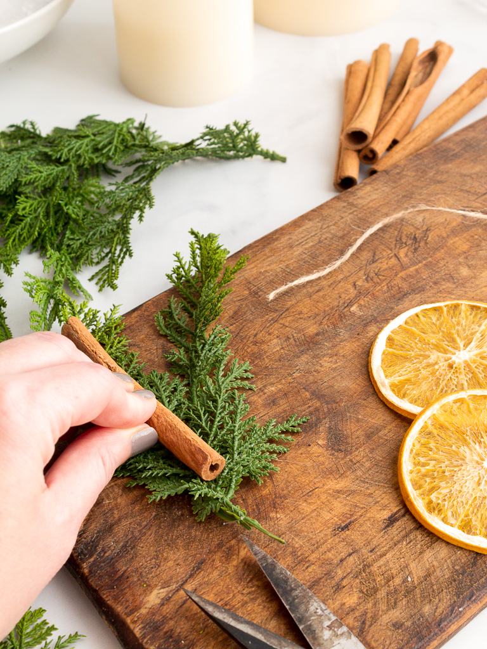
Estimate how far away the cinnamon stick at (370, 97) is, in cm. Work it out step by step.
Opposite edges: (389, 46), (349, 149)
True size ≈ 5.0 cm
Apparent size = √((389 − 349)² + (149 − 46)²) = 110 px
Focal length ≈ 1110 px
Depth = focal length × true size / apparent size = 1110 × 5.0 / 110 = 50.5 cm
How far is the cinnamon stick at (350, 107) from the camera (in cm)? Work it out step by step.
Opposite edges: (359, 60), (344, 190)
True size ≈ 6.1 cm
Apparent size = √((359 − 344)² + (190 − 60)²) = 131 px
Depth = focal length × true size / apparent size = 1110 × 6.1 / 131 = 51.7 cm
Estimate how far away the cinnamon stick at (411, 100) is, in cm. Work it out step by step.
Opposite edges: (442, 42), (371, 163)
True size ≈ 6.5 cm
Apparent size = √((442 − 371)² + (163 − 42)²) = 140 px
Depth = focal length × true size / apparent size = 1110 × 6.5 / 140 = 51.5 cm
